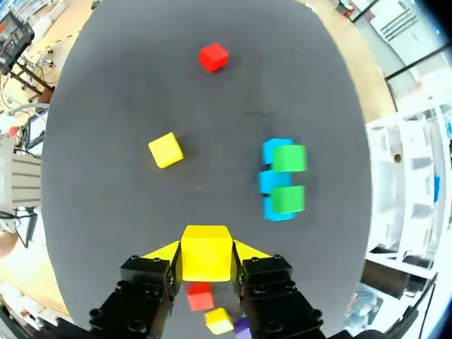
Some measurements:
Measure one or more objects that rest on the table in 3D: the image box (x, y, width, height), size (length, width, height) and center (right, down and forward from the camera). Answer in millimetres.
1. red cube: [200, 44, 29, 29], [36, 36, 29], [-15, -169, 226] mm

